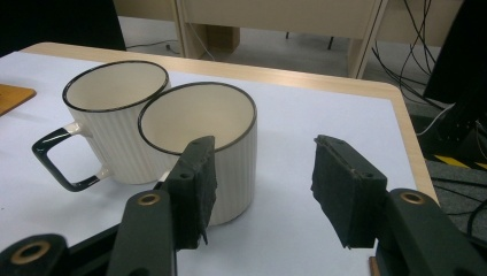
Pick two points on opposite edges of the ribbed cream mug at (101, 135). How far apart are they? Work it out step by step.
Real size ≈ 10.8 cm
Edges: (101, 66), (101, 178)
Size in the image = 178 - 66 = 112 px
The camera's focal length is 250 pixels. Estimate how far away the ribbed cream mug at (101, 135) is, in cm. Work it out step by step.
Distance from the camera = focal length · real size / size in the image = 250 · 10.8 / 112 = 24.1 cm
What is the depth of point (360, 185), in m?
0.070
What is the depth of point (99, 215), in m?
0.229
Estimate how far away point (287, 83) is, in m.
0.443
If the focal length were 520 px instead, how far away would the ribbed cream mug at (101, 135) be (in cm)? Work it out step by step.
Distance from the camera = focal length · real size / size in the image = 520 · 10.8 / 112 = 50.1 cm
